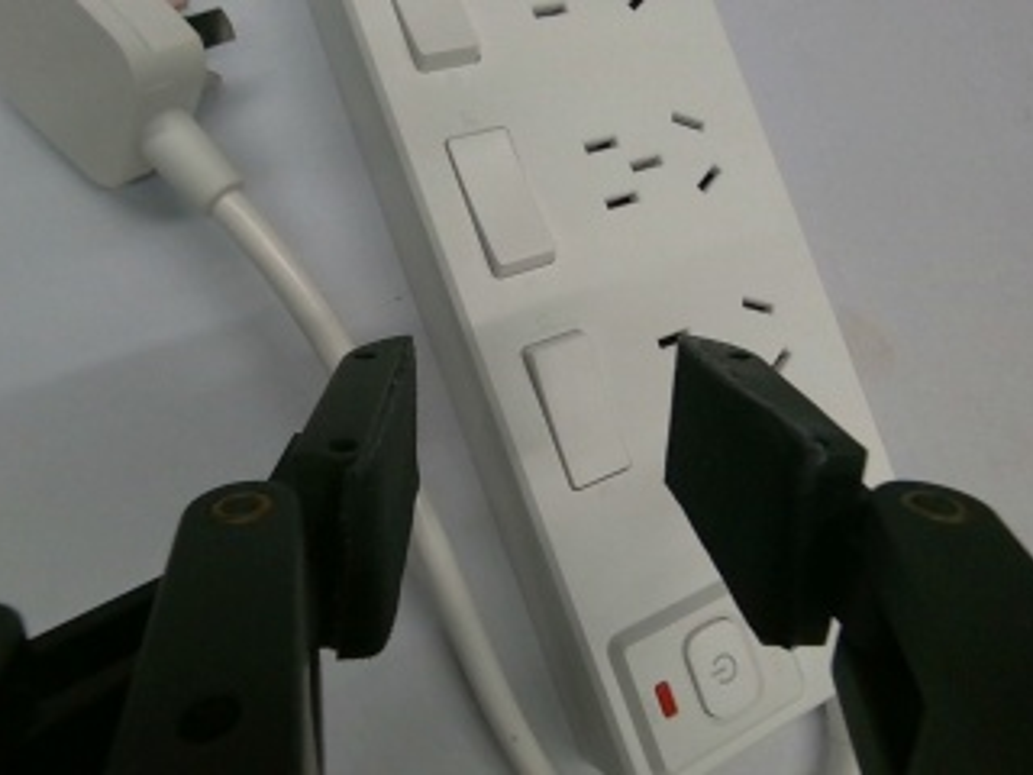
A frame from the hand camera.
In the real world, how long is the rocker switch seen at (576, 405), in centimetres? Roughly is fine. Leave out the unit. 3
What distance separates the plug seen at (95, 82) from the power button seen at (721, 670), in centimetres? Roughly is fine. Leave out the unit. 16
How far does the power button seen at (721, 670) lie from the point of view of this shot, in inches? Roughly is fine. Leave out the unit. 5
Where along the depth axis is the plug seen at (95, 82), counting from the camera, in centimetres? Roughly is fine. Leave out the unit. 12
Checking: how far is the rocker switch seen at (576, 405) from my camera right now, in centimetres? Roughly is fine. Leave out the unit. 14
